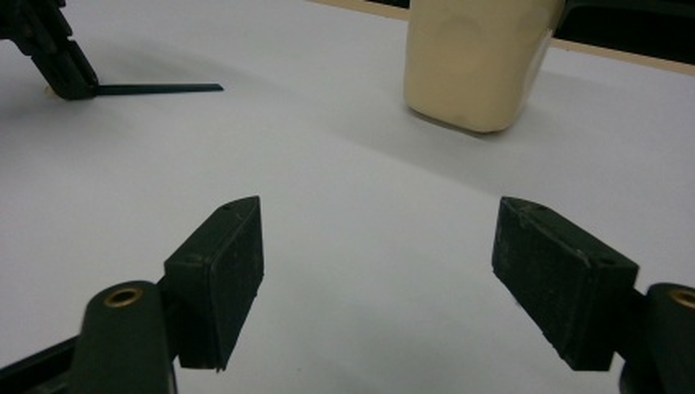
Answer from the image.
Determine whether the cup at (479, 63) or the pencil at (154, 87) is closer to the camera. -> The nearer one is the cup.
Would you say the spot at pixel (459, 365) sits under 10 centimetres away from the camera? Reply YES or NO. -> NO
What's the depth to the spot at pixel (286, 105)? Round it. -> It's 29 centimetres away.
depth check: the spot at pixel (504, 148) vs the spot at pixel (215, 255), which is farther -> The spot at pixel (504, 148) is deeper.
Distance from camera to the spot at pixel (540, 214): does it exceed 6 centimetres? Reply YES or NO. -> YES
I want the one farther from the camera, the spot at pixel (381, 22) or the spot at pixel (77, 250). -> The spot at pixel (381, 22) is the more distant one.
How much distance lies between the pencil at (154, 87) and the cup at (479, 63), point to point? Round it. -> Approximately 26 centimetres.
